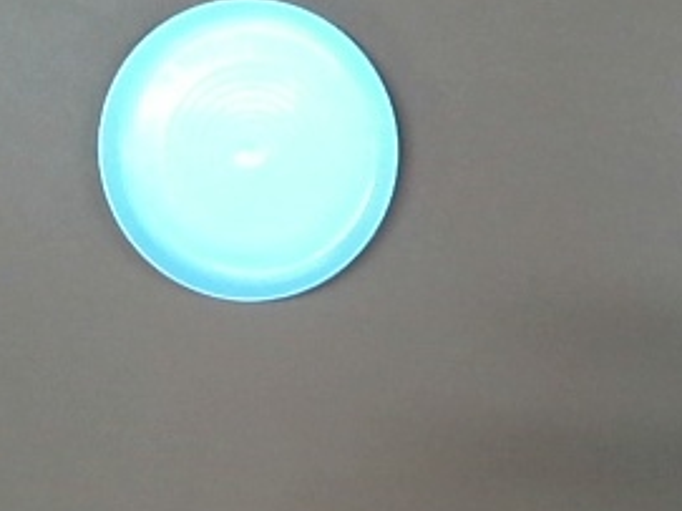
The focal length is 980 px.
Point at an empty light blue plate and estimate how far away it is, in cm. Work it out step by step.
Location: (247, 147)
Edge pixels: (99, 149), (398, 149)
Apparent size = 398 - 99 = 299 px
Actual size ~ 18.4 cm
Depth = focal length * actual size / apparent size = 980 * 18.4 / 299 = 60.3 cm
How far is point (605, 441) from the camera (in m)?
0.647
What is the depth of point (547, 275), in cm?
63.1
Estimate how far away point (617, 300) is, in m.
0.633
